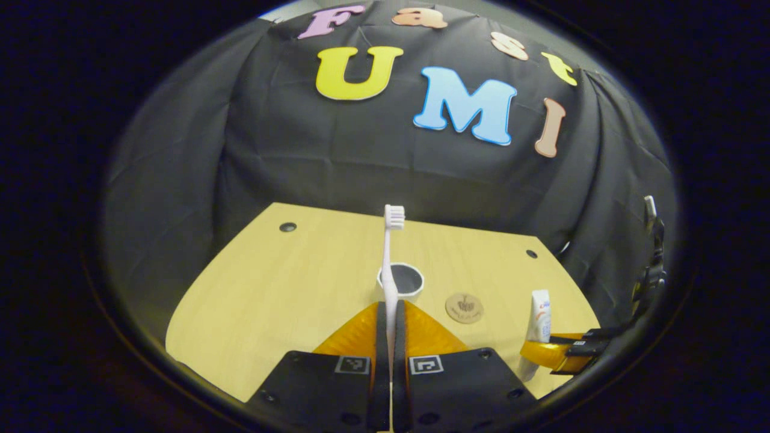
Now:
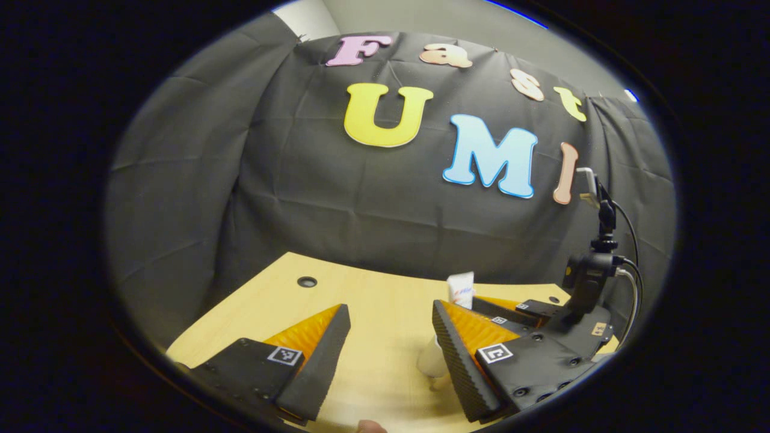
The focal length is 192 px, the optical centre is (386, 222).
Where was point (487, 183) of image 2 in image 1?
[460, 128]
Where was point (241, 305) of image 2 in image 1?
[232, 253]
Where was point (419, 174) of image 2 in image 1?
[390, 121]
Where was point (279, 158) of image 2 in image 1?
[259, 121]
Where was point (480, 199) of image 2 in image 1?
[453, 144]
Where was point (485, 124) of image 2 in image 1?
[458, 75]
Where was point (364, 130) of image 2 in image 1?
[335, 87]
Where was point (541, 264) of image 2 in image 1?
[524, 213]
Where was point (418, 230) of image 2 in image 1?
[391, 174]
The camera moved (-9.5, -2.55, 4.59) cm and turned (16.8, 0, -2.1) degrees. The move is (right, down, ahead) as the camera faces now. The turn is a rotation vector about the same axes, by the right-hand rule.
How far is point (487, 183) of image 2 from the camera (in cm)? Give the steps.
Same point in image 1: (460, 128)
Lens distortion: too large to triangulate
Depth ≈ 64.3 cm
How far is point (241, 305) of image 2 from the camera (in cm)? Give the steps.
Same point in image 1: (232, 253)
Lens distortion: too large to triangulate
Depth ≈ 31.2 cm
